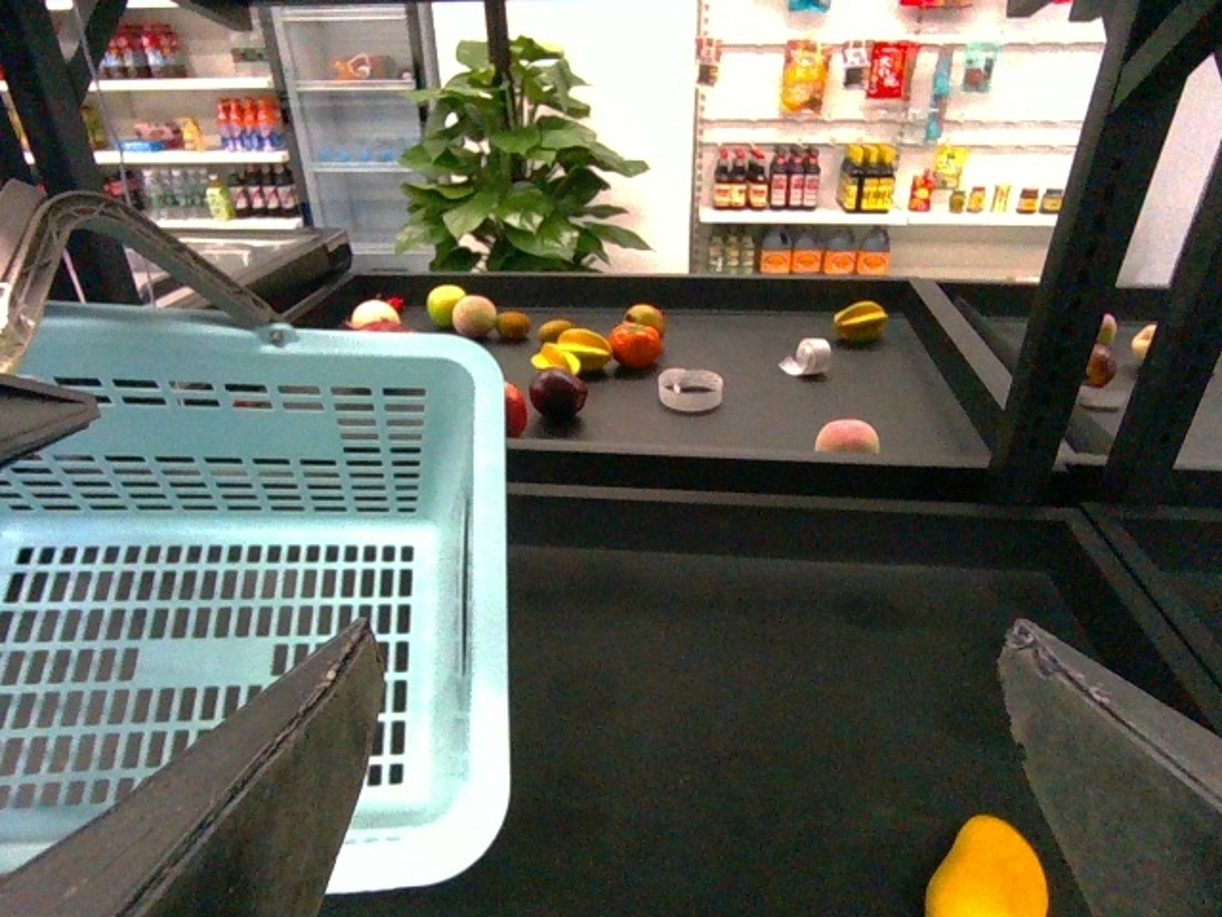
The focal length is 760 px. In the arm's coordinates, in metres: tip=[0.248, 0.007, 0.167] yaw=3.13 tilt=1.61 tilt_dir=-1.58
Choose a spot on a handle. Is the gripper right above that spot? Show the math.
Handle: pixel (226, 287)
Spot straight below the gripper: below the image
Gap right in the image ≈ -0.199 m
Gap up in the image ≈ 0.289 m
Image right, in the arm's axes = (cos(yaw), sin(yaw)) = (cos(3.13), sin(3.13)) = (-1.000, 0.012)
Image up, in the arm's axes = (-sin(yaw), cos(yaw)) = (-0.012, -1.000)
Move = gap right × image right + gap up × image up = -0.199 × (-1.000, 0.012) + 0.289 × (-0.012, -1.000) = (0.196, -0.291) m
Target = tip + move = (0.248, 0.007) + (0.196, -0.291) = (0.444, -0.284) m
Length of the move = √(0.196² + (-0.291)²) = 0.351 m
Lined up (within 0.02 m)? 0.351 ≥ 0.02, so no
